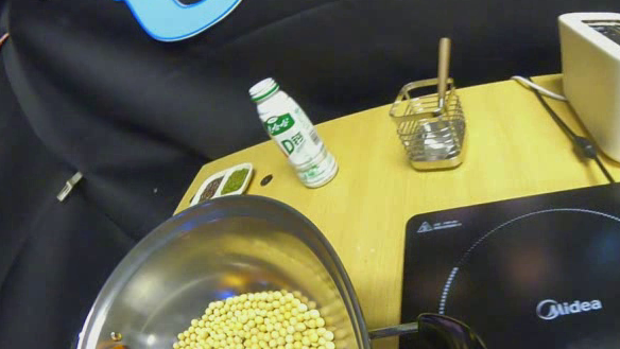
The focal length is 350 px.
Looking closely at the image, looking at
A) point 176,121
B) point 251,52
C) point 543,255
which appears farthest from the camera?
point 176,121

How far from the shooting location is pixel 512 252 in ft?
0.80

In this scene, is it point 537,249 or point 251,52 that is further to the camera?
point 251,52

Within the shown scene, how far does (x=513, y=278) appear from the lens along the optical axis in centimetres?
22.6

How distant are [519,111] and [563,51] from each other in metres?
0.14

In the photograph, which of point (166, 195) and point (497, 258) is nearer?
point (497, 258)

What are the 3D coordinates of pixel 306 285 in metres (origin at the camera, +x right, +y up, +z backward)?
(-0.005, -0.082, -0.214)

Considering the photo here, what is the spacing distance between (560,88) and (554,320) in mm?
479

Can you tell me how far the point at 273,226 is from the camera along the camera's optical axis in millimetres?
208

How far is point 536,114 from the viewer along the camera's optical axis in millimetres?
434

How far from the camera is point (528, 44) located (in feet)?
1.95

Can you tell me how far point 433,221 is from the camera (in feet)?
1.04

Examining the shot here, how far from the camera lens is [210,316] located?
0.25 meters

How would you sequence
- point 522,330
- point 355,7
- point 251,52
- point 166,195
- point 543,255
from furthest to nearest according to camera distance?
point 166,195
point 251,52
point 355,7
point 543,255
point 522,330

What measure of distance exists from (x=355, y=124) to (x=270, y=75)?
282 millimetres

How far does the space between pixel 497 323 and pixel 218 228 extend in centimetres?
22.8

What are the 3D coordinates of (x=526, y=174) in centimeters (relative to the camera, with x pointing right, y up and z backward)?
(26.3, 0.8, -35.8)

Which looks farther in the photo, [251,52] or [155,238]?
[251,52]

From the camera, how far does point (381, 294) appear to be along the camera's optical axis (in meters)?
0.34

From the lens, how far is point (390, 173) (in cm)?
49.1

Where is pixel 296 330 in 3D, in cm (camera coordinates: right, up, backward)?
(-1.5, -11.4, -20.4)

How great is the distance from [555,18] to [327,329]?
80.1 cm

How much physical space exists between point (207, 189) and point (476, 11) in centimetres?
71.3
